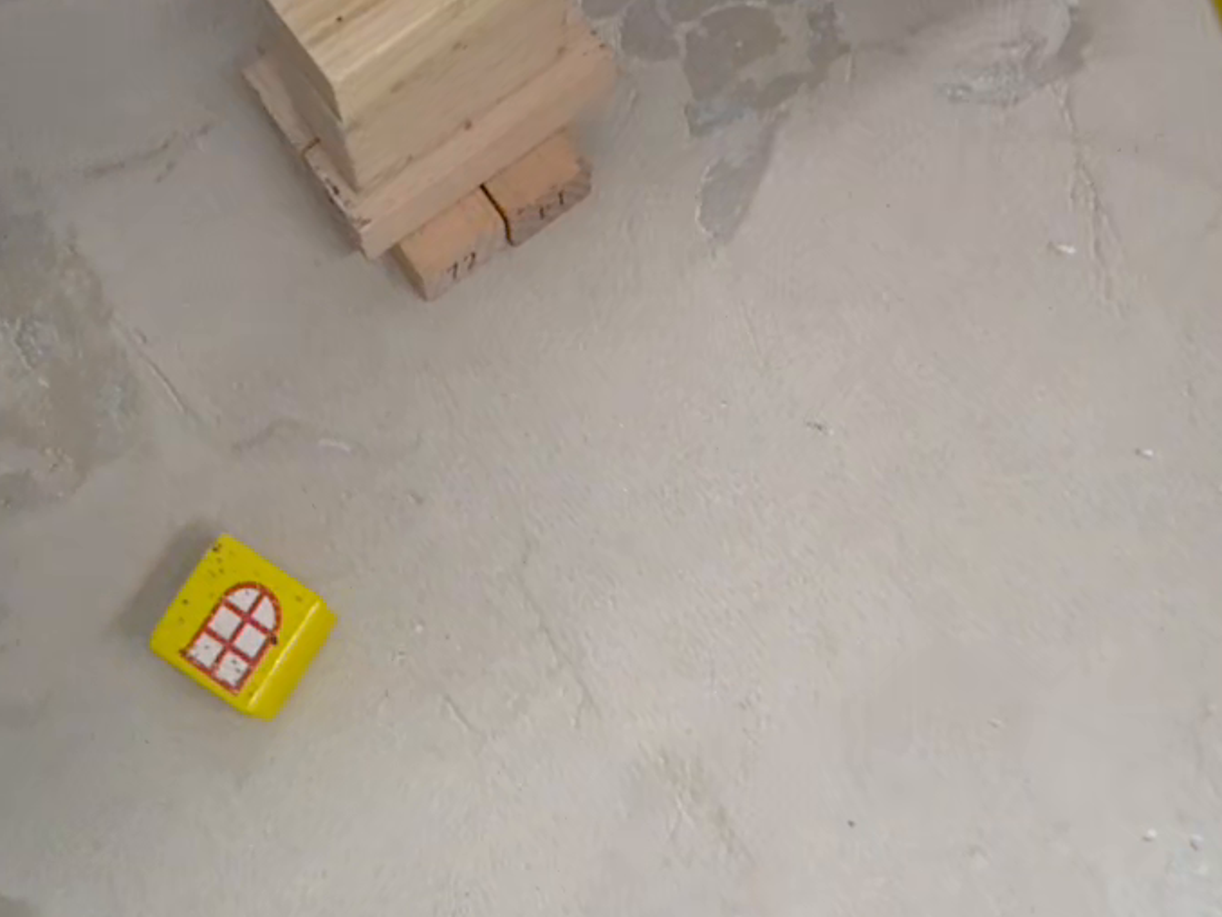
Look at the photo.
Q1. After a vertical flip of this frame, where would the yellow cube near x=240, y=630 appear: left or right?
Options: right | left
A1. left

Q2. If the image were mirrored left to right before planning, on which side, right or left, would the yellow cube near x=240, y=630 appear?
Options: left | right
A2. right

